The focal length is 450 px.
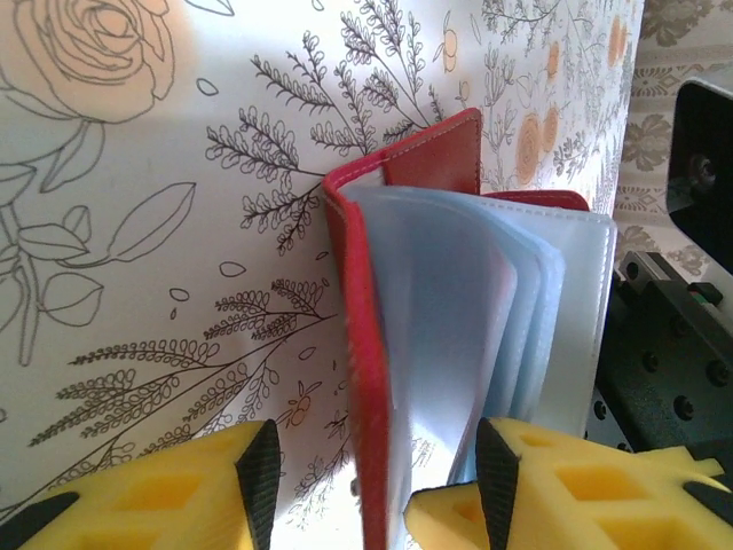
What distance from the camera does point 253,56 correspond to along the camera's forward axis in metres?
0.092

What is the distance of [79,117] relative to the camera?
69 mm

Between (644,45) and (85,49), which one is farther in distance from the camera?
(644,45)

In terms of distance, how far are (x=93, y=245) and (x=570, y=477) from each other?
0.086m

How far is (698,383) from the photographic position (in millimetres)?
117

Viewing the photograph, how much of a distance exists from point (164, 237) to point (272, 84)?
4.1 cm

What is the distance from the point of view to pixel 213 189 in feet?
0.297

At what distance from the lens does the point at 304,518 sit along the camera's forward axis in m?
0.138

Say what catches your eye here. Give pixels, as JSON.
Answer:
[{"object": "cover", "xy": [367, 345]}]

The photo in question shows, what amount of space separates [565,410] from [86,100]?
0.124 metres

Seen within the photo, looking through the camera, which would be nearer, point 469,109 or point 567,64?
point 469,109

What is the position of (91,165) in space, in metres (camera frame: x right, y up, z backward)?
(-0.045, 0.018, -0.071)

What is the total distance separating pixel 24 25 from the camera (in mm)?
62

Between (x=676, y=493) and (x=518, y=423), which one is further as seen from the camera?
(x=518, y=423)

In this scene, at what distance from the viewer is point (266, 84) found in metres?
0.096

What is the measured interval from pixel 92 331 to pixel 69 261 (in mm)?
13

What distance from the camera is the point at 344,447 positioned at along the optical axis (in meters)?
0.149

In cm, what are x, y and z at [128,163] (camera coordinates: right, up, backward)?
(-4.2, 1.9, -7.6)
